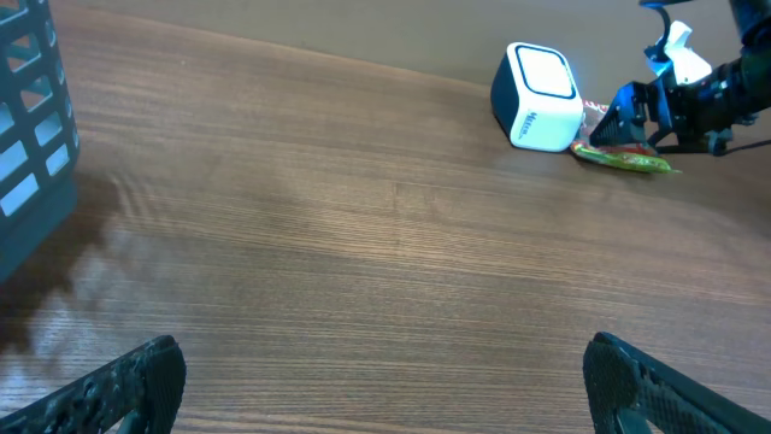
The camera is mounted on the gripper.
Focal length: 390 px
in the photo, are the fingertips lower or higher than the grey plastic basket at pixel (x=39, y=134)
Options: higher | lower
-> lower
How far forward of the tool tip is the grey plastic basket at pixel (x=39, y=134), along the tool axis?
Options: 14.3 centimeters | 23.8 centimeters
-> 14.3 centimeters
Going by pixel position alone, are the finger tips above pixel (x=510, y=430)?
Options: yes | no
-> yes
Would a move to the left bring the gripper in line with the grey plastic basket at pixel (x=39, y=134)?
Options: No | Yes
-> Yes
